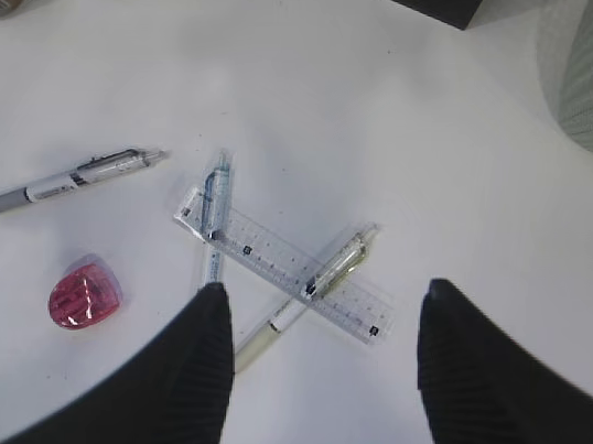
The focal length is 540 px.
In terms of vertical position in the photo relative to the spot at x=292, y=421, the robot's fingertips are further up.
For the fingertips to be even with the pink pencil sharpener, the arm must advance 202 millimetres.
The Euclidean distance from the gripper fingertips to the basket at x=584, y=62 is 264 millimetres.
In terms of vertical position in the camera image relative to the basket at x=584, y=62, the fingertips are further down.
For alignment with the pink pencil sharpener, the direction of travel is left.
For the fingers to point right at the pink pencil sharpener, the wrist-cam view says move down.
